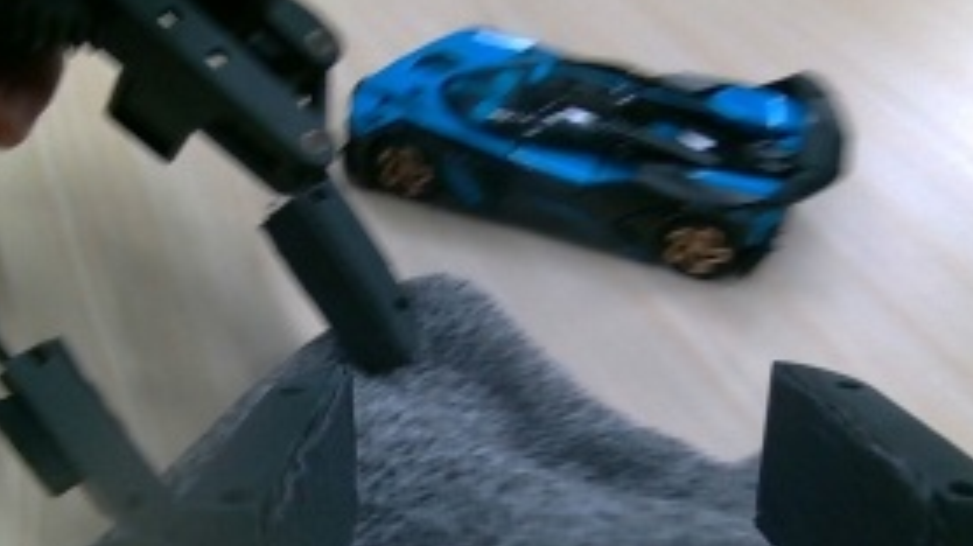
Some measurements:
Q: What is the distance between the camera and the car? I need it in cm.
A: Roughly 21.9 cm from the viewpoint.
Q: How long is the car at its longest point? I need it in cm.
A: It's about 13.9 cm long.
